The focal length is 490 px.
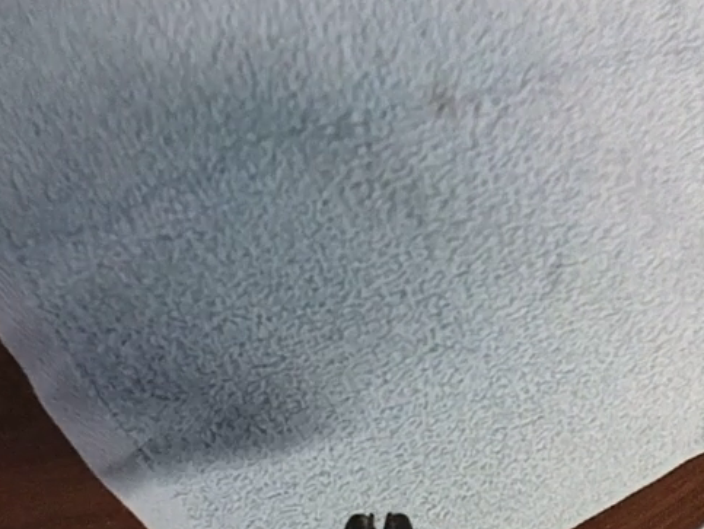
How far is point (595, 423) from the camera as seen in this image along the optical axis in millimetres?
137

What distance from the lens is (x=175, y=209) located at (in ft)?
0.310

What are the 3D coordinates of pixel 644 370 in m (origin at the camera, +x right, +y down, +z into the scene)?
(0.094, 0.033, 0.135)

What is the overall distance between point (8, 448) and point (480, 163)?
0.454 feet

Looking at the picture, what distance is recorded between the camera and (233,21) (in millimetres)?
86

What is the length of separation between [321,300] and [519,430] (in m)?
0.072

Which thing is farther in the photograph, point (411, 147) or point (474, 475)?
point (474, 475)

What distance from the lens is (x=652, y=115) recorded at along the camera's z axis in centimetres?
10.9

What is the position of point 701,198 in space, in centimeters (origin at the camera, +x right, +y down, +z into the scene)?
(10.5, -2.1, 12.1)

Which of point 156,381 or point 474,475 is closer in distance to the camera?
point 156,381

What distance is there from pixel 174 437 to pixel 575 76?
0.130 meters

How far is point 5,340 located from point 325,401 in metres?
0.079

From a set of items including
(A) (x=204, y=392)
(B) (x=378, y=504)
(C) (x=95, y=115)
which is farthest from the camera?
(B) (x=378, y=504)

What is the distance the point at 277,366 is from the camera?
109 mm

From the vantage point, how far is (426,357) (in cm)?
11.6

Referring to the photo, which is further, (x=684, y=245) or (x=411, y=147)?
(x=684, y=245)

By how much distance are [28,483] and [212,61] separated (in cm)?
11.8

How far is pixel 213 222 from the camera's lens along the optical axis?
9.7 cm

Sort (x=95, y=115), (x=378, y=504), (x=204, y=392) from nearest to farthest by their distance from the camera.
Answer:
(x=95, y=115) < (x=204, y=392) < (x=378, y=504)

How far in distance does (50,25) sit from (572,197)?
0.404 ft

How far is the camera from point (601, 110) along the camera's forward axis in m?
0.106

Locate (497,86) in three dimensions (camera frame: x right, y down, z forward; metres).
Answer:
(0.032, -0.039, 0.100)

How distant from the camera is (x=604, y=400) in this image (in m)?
0.134
